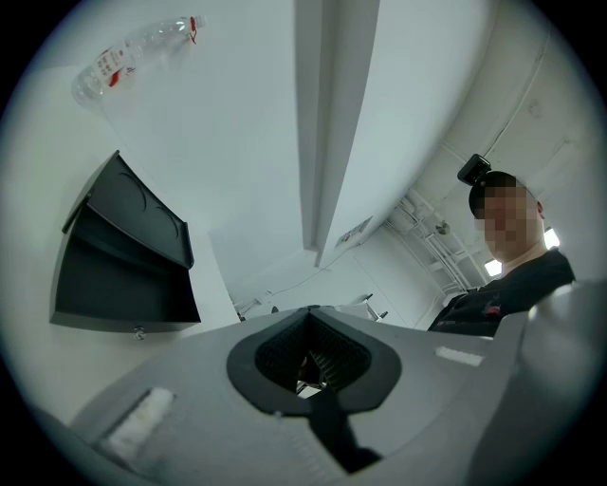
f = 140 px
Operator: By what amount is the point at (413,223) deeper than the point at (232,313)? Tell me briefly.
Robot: Estimated 52.4 in.
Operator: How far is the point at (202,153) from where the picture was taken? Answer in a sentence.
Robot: It's about 14.1 in away.
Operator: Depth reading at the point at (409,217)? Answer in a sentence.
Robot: The camera is 71.5 in from the point at (409,217).
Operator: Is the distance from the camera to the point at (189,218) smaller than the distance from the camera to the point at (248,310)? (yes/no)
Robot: Yes
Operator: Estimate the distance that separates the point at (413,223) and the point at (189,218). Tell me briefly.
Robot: Straight line: 96.2 in.
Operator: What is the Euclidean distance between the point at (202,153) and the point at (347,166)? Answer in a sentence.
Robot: It comes to 21.9 in.
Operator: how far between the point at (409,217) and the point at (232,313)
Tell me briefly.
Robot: Around 91.6 in.
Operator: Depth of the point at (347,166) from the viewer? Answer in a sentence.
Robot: That's 22.5 in.
